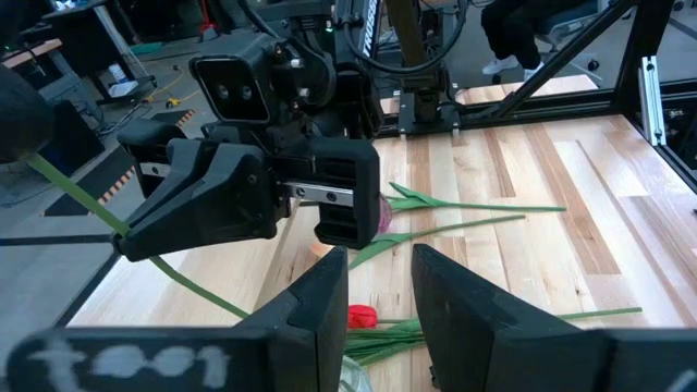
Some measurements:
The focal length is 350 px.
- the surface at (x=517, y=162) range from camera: 24.5 in
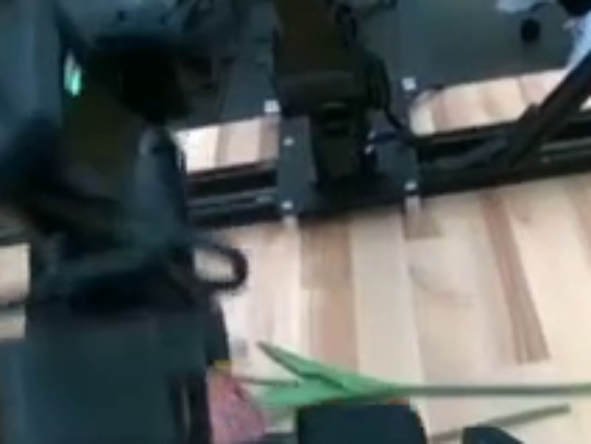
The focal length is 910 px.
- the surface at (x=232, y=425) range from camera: 21.8 in
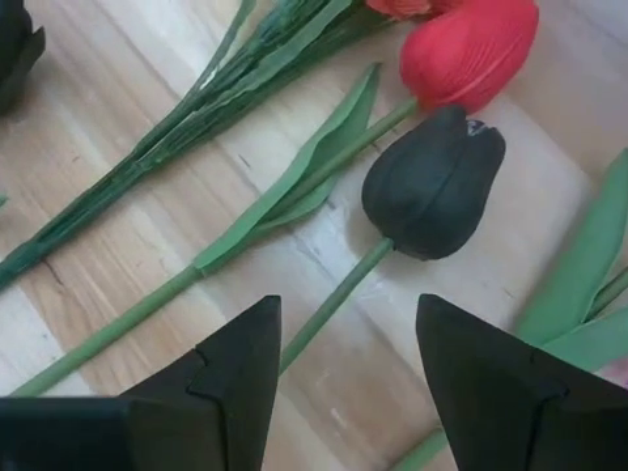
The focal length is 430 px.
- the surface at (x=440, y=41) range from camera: 5.2 in
